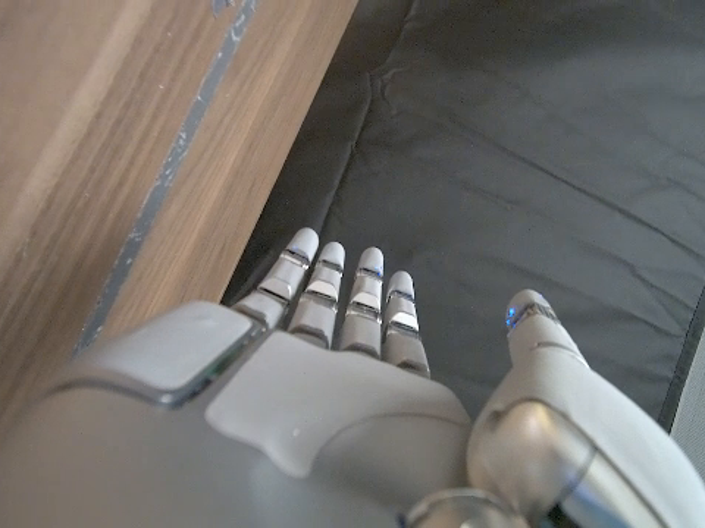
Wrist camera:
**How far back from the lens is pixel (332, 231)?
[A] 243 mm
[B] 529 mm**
[B]

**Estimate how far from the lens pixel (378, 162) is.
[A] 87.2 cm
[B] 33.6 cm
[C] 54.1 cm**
[C]

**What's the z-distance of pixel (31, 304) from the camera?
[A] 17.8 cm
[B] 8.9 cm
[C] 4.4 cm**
[A]

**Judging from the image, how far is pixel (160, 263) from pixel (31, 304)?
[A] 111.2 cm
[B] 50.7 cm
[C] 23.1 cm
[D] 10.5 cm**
[D]

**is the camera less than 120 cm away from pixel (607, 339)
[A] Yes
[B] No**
[A]

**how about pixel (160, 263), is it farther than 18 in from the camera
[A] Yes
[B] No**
[B]

